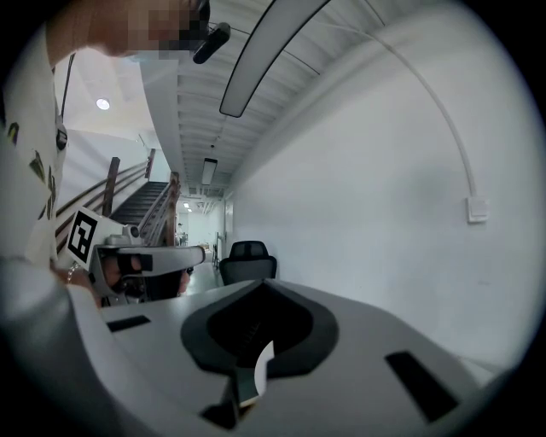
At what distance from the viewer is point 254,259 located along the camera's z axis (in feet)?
3.691

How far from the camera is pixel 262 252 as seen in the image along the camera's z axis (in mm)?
1218

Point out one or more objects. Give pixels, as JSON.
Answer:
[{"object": "staircase", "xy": [145, 205]}]

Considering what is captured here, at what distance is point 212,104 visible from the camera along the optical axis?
1042 mm

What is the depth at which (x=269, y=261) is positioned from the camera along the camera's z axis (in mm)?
1169
